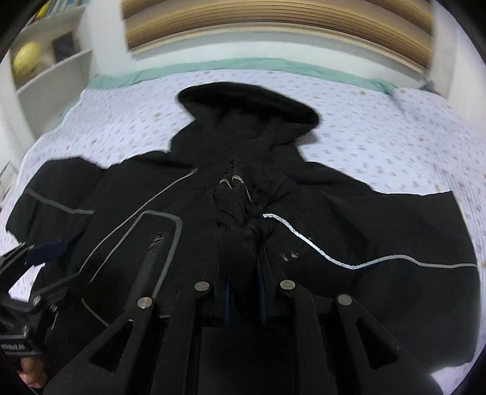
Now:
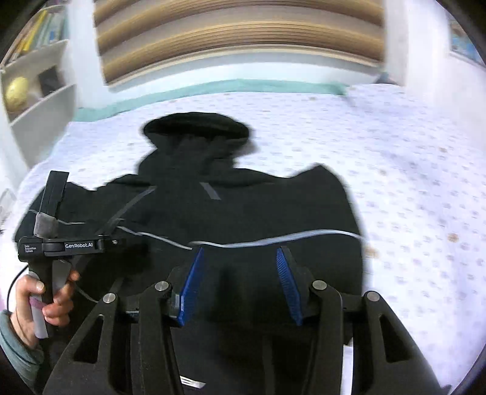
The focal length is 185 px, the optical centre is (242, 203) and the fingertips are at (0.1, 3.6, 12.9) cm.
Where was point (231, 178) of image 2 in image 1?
[303, 172]
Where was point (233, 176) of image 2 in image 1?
[302, 170]
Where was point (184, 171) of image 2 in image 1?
[235, 154]
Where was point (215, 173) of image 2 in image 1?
[279, 163]
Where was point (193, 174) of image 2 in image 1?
[249, 160]
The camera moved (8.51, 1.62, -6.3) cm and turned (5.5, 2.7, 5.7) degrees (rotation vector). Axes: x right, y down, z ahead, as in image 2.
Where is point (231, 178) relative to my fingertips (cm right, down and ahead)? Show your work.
Match in image 1: (303, 172)
Lens distortion: small
Corrected for the turn = (303, 172) rotated by (-5.5, -2.7, -5.7) degrees = (290, 185)
Shift in x = 290 - 231 = 59 px
Pixels from centre = 290 - 242 = 48 px
Depth = (focal length · move right - pixels from centre · move ahead) / shift = (185 · 8.51 - 48 · (-6.3)) / 59 = (1574.35 - (-302.4)) / 59 = 1876.75 / 59 = 31.8 cm
Right of the camera = (x - centre x) · depth / focal length = (231 - 242) · 31.8 / 185 = -1.9 cm
Down from the camera = (y - centre y) · depth / focal length = (178 - 203) · 31.8 / 185 = -4.3 cm
From the fingertips = (right, down, depth) - fingertips = (-1.9, -4.3, 31.8) - (0.1, 3.6, 12.9) = (-2.0, -7.9, 18.9) cm
Would closing now pinch that exact spot? no
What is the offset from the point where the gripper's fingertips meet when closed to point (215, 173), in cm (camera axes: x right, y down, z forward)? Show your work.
Match in image 1: (279, 163)
Lens distortion: small
Corrected for the turn = (279, 163) rotated by (-5.5, -2.7, -5.7) degrees = (266, 179)
Shift in x = 266 - 215 = 51 px
Pixels from centre = 266 - 242 = 24 px
Depth = (focal length · move right - pixels from centre · move ahead) / shift = (185 · 8.51 - 24 · (-6.3)) / 51 = (1574.35 - (-151.2)) / 51 = 1725.55 / 51 = 33.8 cm
Right of the camera = (x - centre x) · depth / focal length = (215 - 242) · 33.8 / 185 = -4.9 cm
Down from the camera = (y - centre y) · depth / focal length = (173 - 203) · 33.8 / 185 = -5.5 cm
From the fingertips = (right, down, depth) - fingertips = (-4.9, -5.5, 33.8) - (0.1, 3.6, 12.9) = (-5.0, -9.1, 20.9) cm
Would closing now pinch that exact spot? no
